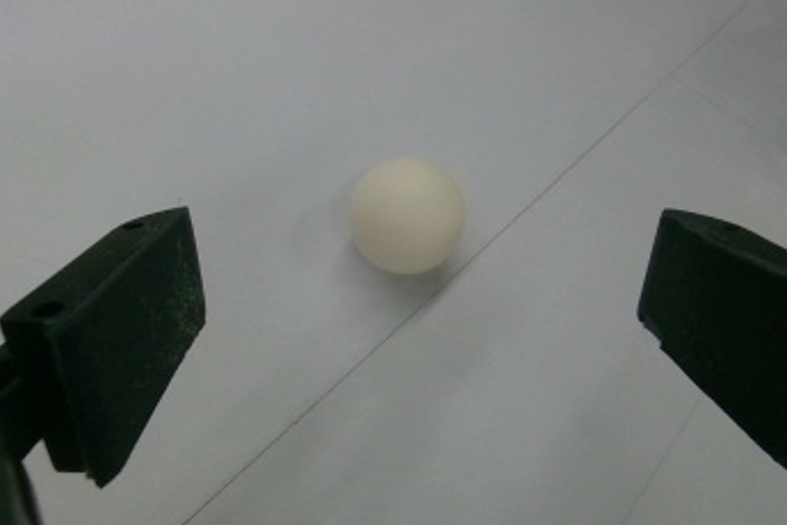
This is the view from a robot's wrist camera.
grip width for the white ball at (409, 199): 3.7 cm
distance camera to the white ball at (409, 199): 15.5 cm
